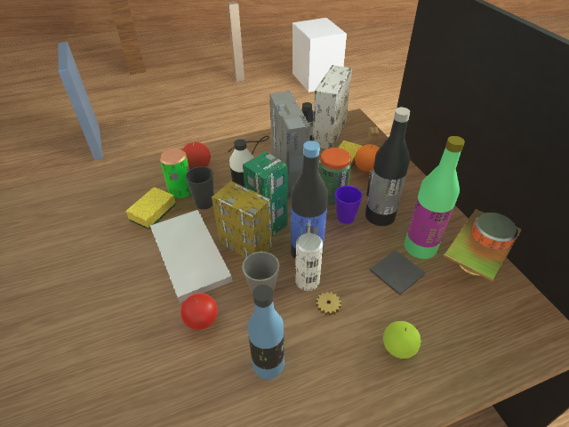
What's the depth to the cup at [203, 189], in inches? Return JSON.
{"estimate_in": 40.4}

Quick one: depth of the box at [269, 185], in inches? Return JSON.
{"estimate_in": 35.5}

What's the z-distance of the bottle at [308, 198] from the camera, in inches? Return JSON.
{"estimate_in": 32.3}

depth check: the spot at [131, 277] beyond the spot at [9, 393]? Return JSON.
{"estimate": true}

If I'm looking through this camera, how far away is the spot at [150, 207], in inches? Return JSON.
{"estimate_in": 41.0}

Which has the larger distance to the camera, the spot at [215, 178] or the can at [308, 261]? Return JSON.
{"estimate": "spot at [215, 178]"}

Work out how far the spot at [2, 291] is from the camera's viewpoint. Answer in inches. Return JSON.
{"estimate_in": 35.8}

